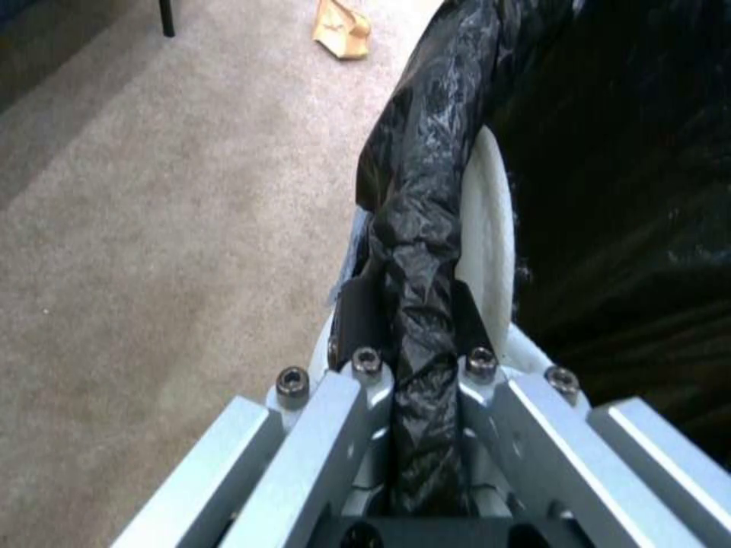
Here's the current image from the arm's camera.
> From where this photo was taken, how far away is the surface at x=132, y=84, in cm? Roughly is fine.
The depth is 76 cm.
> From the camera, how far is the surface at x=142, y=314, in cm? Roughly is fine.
Approximately 53 cm.
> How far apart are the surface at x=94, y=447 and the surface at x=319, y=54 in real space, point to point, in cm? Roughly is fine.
I get 83 cm.
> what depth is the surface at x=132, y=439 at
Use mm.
The surface at x=132, y=439 sits about 452 mm away.
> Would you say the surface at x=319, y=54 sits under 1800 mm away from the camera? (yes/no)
Yes
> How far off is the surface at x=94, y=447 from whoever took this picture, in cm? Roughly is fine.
Somewhere near 44 cm.
